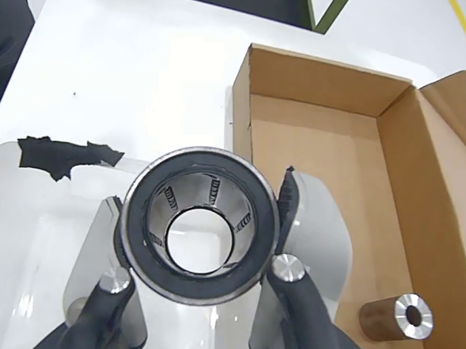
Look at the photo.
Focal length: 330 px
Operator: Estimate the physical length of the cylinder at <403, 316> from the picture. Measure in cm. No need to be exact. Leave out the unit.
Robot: 6
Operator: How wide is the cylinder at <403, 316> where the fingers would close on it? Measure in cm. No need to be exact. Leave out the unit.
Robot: 4
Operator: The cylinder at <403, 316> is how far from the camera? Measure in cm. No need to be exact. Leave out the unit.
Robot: 27
